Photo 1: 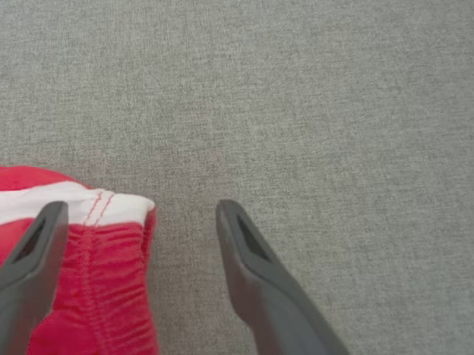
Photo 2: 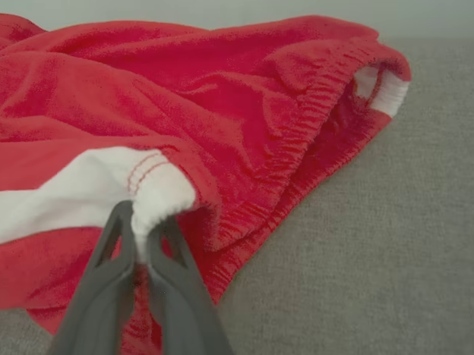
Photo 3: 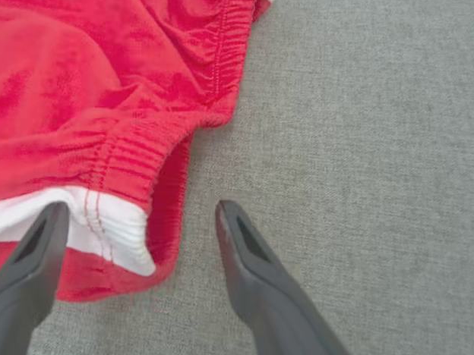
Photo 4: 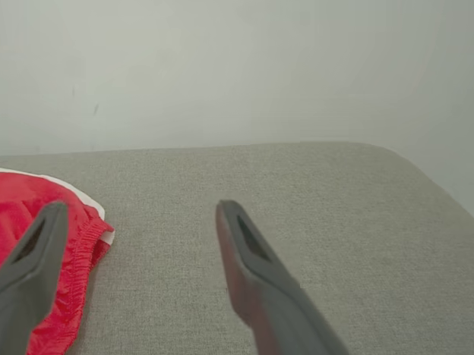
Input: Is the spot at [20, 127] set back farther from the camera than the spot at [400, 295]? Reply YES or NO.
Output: YES
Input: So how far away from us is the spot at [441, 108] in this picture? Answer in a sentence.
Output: Judging by eye, the spot at [441, 108] is 708mm from the camera.
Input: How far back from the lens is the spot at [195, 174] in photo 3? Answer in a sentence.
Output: In camera coordinates, the spot at [195, 174] in photo 3 has a depth of 166mm.
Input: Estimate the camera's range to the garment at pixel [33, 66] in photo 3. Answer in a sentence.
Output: The estimated depth of the garment at pixel [33, 66] in photo 3 from the camera is 169mm.
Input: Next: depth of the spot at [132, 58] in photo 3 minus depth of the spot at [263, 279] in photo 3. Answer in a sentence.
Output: Seen from the camera, the spot at [132, 58] in photo 3 lies further off than the spot at [263, 279] in photo 3 by about 95mm.
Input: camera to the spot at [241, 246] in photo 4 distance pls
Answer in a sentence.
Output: The distance between the lens and the spot at [241, 246] in photo 4 is 94mm.
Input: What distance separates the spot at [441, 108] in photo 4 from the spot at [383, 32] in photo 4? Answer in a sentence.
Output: The vector from the spot at [441, 108] in photo 4 to the spot at [383, 32] in photo 4 has a length of 182mm.
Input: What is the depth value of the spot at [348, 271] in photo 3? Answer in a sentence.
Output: The z-distance from the camera to the spot at [348, 271] in photo 3 is 155mm.
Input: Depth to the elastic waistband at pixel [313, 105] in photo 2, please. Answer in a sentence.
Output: The distance from the camera to the elastic waistband at pixel [313, 105] in photo 2 comes out to 165mm.
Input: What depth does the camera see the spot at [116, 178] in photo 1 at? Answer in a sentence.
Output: The scene depth at the spot at [116, 178] in photo 1 is 144mm.
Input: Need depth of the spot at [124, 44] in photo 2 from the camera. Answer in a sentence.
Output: From where the picture was taken, the spot at [124, 44] in photo 2 is about 214mm away.
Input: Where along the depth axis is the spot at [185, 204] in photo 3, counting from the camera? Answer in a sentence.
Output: The camera sees the spot at [185, 204] in photo 3 at a depth of 160mm.
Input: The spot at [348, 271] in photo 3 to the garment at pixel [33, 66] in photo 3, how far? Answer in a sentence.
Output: Going straight from the spot at [348, 271] in photo 3 to the garment at pixel [33, 66] in photo 3 covers 170mm.
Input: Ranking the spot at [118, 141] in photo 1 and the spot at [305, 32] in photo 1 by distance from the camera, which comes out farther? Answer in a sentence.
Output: Of the two, the spot at [118, 141] in photo 1 and the spot at [305, 32] in photo 1, the farther is the spot at [305, 32] in photo 1.
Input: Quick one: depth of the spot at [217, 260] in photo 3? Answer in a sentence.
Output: The scene depth at the spot at [217, 260] in photo 3 is 151mm.
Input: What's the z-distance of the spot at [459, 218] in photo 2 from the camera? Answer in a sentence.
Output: The camera sees the spot at [459, 218] in photo 2 at a depth of 167mm.
